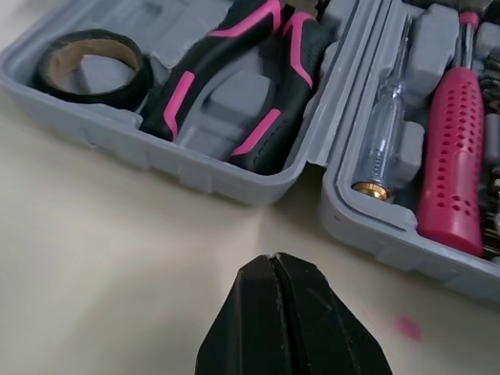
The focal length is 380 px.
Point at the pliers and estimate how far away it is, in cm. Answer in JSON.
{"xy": [209, 72], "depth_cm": 14.7}
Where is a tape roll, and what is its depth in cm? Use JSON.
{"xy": [88, 96], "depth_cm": 13.1}
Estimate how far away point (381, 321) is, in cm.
12.1
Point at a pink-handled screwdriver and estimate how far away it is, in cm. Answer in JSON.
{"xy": [454, 157], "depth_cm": 13.6}
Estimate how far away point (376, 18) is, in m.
0.175
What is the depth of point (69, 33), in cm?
14.4
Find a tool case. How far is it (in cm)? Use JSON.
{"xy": [169, 163], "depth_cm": 12.7}
